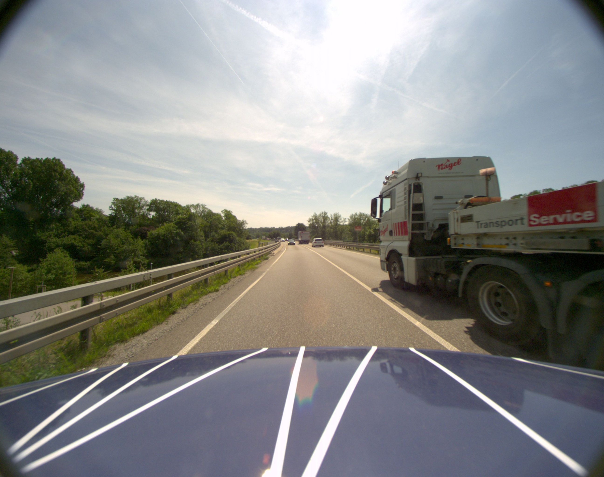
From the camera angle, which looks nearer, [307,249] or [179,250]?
[307,249]

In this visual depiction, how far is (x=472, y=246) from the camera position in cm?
412

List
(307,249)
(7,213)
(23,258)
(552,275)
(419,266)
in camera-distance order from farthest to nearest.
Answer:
1. (7,213)
2. (23,258)
3. (307,249)
4. (419,266)
5. (552,275)

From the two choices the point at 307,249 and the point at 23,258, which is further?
the point at 23,258

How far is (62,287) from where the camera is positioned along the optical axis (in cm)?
2911

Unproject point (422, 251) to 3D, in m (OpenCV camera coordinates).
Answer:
(2.64, 0.24, 4.71)

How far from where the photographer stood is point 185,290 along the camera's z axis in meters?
5.25

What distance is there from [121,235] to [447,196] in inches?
3664

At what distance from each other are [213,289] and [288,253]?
56.6 ft

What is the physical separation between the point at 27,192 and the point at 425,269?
100m

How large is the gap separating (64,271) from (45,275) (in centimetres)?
425

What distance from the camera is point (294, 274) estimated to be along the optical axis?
9.84 metres

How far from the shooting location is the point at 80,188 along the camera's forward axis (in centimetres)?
7276

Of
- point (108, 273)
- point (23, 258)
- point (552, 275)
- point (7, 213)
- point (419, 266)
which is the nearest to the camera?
point (552, 275)

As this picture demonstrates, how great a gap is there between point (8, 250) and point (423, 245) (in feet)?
309

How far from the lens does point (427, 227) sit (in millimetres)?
4468

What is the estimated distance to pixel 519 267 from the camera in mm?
3517

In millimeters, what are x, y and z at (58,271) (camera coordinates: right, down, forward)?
(-34169, 4257, 29655)

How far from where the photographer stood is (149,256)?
256ft

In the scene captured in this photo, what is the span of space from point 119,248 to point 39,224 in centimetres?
2441

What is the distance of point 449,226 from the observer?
12.7ft

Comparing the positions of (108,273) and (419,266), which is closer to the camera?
(419,266)

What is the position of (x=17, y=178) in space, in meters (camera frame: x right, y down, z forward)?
(-82.68, -17.99, 61.28)
